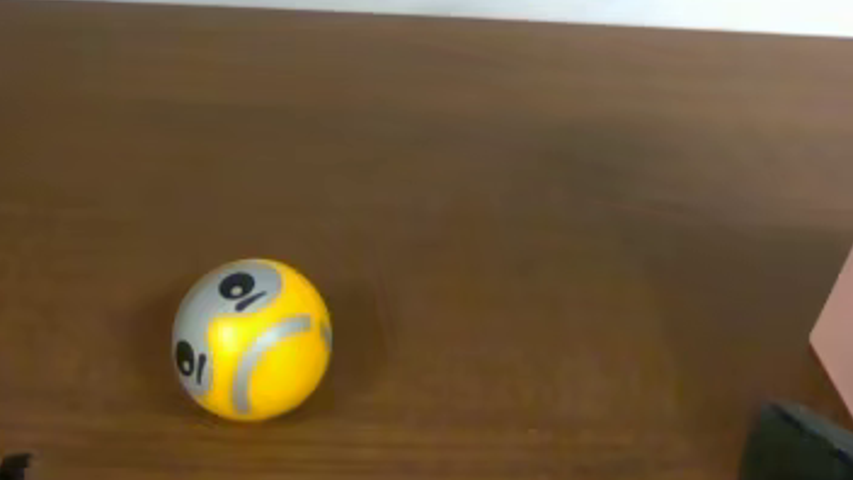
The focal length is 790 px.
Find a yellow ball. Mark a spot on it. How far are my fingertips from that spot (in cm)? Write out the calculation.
Where the fingertips would meet: pixel (368, 448), depth ≈ 9.5 cm
Yellow ball: pixel (253, 323), depth ≈ 26.8 cm
Ahead = object depth - fingertip depth = 26.8 - 9.5 = 17.3 cm
Right of the fingertips ≈ -4.1 cm
Down from the fingertips ≈ 1.9 cm
Total distance = √(ahead² + right² + down²) = √(17.3² + (-4.1)² + 1.9²) = 17.9 cm
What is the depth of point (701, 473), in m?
0.28
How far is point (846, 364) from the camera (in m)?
0.31
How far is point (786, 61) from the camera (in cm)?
57.3
